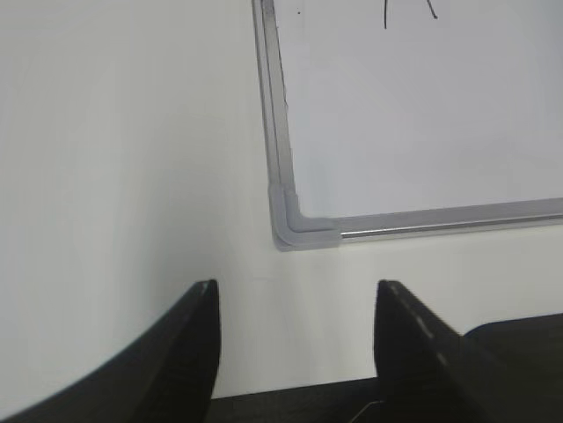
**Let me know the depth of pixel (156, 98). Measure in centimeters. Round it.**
About 37cm from the camera.

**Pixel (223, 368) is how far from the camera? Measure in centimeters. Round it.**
Roughly 30cm.

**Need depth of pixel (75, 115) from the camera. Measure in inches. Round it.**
It's about 14in away.

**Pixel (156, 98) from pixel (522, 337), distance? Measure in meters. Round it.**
Around 0.33m, point to point.

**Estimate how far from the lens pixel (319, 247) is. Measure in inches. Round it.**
13in from the camera.

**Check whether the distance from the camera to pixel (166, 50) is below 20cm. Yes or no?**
No

